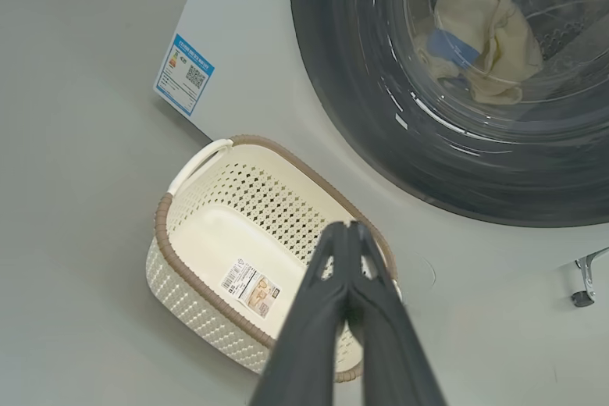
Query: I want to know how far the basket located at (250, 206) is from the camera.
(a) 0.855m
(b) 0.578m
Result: b
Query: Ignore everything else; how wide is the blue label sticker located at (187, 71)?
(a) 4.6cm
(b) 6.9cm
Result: b
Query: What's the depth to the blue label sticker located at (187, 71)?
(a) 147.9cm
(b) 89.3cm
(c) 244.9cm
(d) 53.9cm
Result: d
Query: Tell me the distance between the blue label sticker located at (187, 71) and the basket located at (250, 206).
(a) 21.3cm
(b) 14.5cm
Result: a
